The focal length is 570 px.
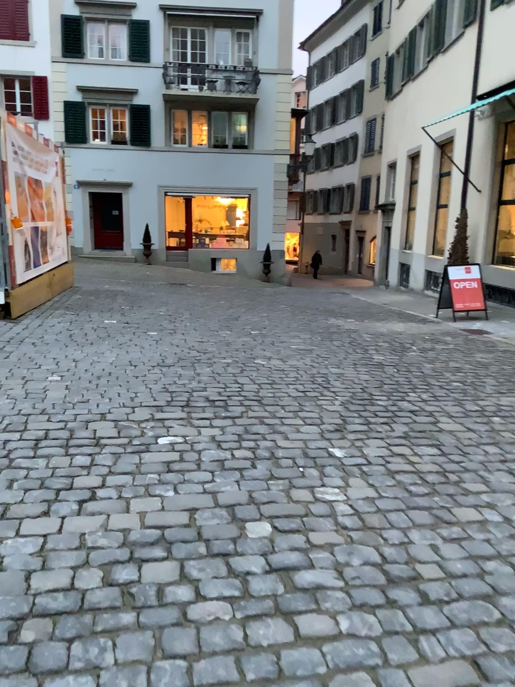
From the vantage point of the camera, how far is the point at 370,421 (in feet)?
13.0

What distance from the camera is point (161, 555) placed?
7.30 ft

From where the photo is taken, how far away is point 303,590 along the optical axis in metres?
2.05

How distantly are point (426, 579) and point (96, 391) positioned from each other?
2.80 m

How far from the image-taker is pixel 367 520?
257 centimetres

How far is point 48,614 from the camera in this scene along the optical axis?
187 centimetres

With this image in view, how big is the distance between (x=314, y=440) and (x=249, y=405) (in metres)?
0.74

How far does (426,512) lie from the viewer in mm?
2674

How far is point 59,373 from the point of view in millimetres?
4621

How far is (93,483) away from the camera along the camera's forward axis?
280 cm

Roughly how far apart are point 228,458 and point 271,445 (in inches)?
13.2

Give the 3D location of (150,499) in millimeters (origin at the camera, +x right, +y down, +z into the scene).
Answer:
(-501, 770, 2676)

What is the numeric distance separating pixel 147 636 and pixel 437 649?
91cm

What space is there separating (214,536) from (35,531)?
74 cm

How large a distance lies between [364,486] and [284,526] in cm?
62

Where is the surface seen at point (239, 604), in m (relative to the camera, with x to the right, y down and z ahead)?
(-0.06, 0.93, 1.96)

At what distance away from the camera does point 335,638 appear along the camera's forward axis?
1.81 m

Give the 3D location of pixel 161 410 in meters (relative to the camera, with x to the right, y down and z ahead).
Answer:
(-0.66, 0.51, 3.91)
